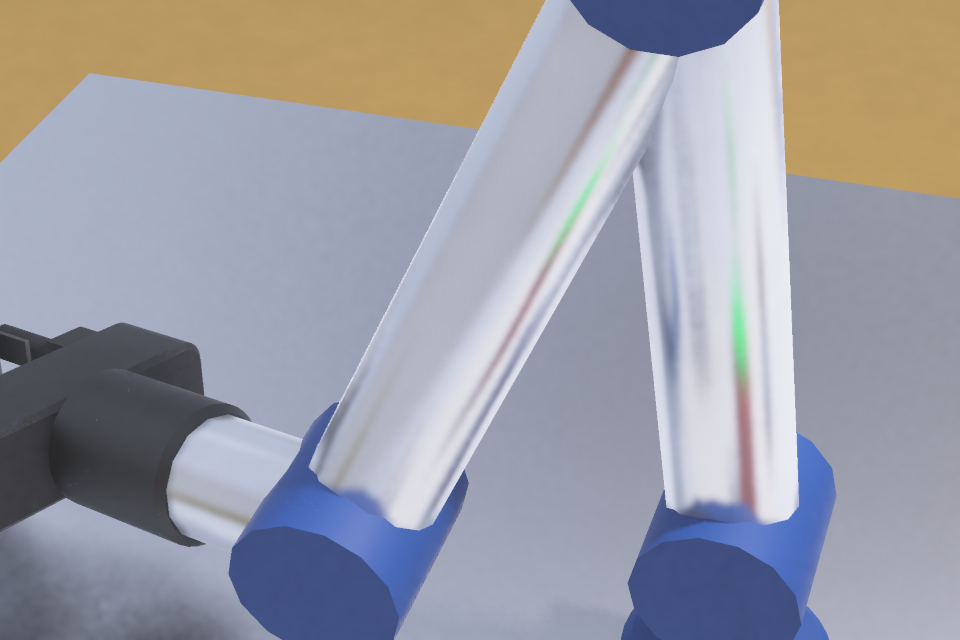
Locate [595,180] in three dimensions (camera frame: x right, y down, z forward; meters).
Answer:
(0.035, -0.043, 0.527)

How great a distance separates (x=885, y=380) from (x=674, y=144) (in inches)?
14.96

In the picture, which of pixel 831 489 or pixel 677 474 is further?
pixel 831 489

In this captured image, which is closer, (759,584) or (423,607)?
(759,584)

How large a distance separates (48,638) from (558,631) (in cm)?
22.3

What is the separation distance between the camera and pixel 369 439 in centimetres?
57.8

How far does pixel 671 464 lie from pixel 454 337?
0.110 meters

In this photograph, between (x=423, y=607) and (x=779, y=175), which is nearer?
(x=779, y=175)

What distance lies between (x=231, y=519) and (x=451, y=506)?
0.080 metres

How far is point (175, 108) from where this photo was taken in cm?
110.6

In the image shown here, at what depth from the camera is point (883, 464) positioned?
82.0cm

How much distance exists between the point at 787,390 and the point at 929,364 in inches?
12.09

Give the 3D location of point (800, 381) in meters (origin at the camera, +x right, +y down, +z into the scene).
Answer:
(0.163, 0.031, 0.870)

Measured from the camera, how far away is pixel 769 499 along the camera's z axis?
614mm

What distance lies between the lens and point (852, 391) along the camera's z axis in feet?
2.831

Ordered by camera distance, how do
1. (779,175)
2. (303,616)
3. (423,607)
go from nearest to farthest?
(779,175), (303,616), (423,607)

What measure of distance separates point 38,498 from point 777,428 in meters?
0.292

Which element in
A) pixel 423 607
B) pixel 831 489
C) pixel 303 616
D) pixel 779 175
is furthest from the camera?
pixel 423 607

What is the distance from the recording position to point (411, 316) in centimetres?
56.0

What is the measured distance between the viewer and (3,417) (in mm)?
668

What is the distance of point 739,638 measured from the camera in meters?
0.634

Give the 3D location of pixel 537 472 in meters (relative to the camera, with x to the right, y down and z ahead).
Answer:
(0.028, 0.073, 0.824)

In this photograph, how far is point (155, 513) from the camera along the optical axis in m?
0.644
